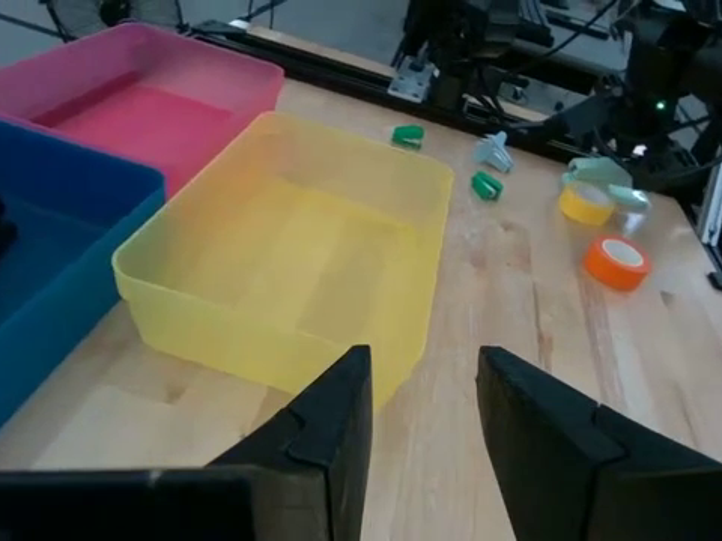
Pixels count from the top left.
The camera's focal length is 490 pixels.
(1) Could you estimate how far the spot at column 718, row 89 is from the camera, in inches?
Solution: 16.9 in
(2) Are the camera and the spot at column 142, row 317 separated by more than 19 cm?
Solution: yes
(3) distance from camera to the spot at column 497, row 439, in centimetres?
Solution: 9.1 cm
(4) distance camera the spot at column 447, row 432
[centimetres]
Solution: 31.3 cm
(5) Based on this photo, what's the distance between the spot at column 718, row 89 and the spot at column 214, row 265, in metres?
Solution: 0.469 m
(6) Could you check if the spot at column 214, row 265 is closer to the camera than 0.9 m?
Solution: yes
